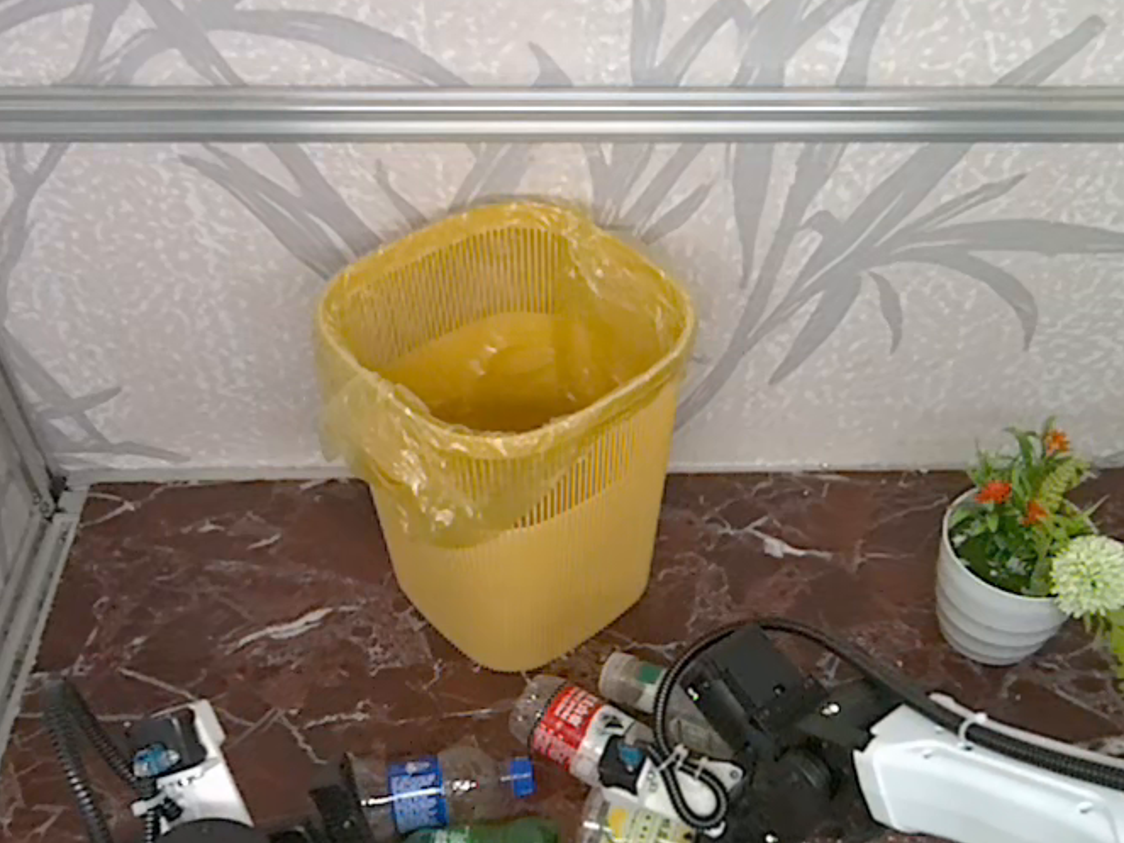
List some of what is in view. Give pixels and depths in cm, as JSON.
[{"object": "white flower pot", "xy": [997, 623], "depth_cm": 102.4}, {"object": "artificial green flowering plant", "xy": [1024, 519], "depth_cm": 99.1}]
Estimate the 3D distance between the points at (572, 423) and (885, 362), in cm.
44.6
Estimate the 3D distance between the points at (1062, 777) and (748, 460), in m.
0.719
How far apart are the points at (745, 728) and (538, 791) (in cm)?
26.5
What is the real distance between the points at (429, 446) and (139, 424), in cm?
50.5
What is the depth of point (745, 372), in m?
1.187
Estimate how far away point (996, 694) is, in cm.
107.6
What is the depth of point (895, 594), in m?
1.140
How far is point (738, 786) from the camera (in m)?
0.805
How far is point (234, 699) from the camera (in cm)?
106.6
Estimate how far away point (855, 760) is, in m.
0.661
